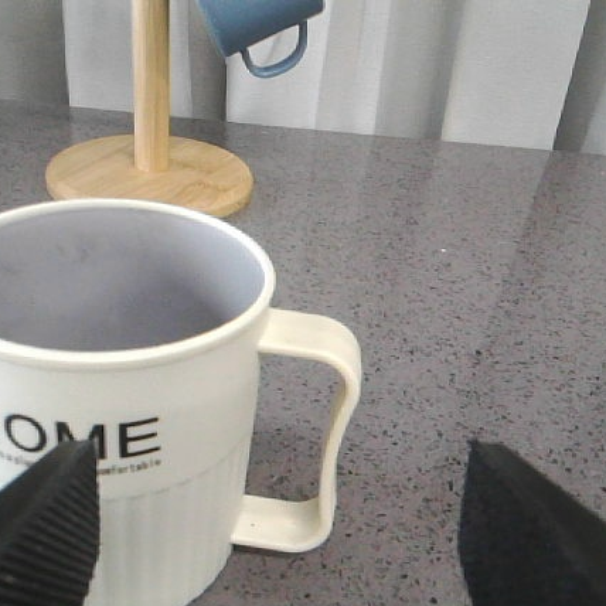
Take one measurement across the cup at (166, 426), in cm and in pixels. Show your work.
True span: about 11.7 cm
Edge pixels: (110, 200), (206, 586)
Apparent span = sqrt((206 - 110)^2 + (586 - 200)^2) = 398 px
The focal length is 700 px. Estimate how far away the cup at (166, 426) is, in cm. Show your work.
Distance from the camera = focal length * true span / apparent span = 700 * 11.7 / 398 = 20.6 cm
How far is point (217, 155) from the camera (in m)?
0.49
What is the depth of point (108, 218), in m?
0.21
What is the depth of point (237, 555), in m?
0.22
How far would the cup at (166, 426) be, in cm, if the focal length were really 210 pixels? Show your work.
Distance from the camera = focal length * true span / apparent span = 210 * 11.7 / 398 = 6.2 cm
